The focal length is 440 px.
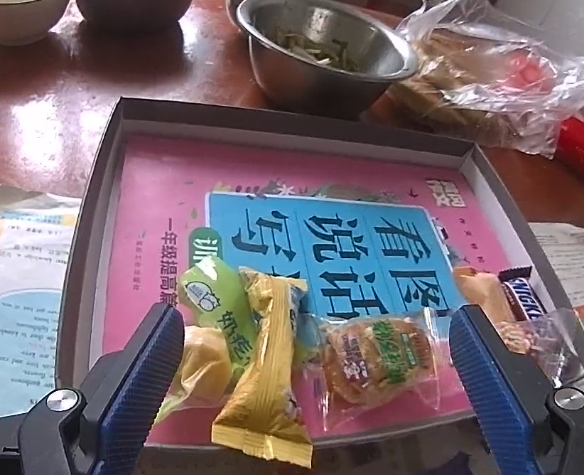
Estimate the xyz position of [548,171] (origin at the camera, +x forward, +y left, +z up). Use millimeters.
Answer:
(456, -305, 73)

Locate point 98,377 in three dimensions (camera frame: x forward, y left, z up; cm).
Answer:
(8.7, 4.3, -3.1)

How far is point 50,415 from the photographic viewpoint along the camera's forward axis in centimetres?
7.3

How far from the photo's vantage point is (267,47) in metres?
0.335

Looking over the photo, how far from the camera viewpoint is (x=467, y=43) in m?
0.382

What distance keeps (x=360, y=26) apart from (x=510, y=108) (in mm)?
181

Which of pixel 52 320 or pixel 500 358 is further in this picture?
pixel 52 320

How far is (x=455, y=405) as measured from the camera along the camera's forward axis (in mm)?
203

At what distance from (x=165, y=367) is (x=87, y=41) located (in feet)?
1.345

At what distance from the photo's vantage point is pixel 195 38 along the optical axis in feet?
1.453

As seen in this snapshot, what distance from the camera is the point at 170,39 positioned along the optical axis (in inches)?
16.89

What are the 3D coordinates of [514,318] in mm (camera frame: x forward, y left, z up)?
(244, -135, -53)

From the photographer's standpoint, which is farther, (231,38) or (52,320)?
(231,38)

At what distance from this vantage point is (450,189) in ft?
1.170

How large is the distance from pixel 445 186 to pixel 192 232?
0.217m

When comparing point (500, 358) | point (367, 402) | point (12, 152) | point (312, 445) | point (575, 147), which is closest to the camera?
point (500, 358)

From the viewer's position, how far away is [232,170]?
1.000 ft

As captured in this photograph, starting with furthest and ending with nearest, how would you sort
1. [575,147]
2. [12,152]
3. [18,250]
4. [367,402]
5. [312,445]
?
[575,147] → [12,152] → [18,250] → [367,402] → [312,445]

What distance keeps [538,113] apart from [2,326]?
46.1cm

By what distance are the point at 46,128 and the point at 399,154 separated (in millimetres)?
291

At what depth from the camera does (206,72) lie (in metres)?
0.402

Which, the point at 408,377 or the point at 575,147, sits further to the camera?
the point at 575,147
